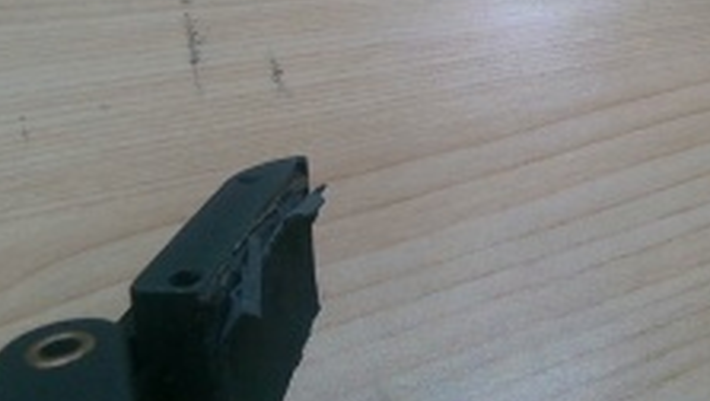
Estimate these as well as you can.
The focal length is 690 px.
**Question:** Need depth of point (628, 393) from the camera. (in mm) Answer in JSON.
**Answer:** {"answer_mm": 141}

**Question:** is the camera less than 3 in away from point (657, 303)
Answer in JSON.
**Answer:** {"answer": false}

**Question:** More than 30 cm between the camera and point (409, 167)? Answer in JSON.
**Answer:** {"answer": false}

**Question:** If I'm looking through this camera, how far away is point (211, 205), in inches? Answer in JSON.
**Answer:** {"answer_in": 3.5}

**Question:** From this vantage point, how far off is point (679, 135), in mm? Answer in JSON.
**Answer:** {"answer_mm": 184}

